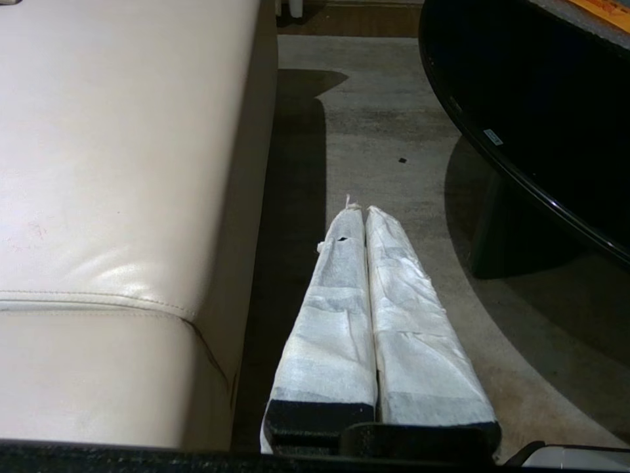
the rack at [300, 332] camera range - Rack not visible
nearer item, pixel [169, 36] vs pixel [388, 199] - Pixel [169, 36]
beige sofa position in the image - [65, 163]
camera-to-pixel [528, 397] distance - 71.5 cm
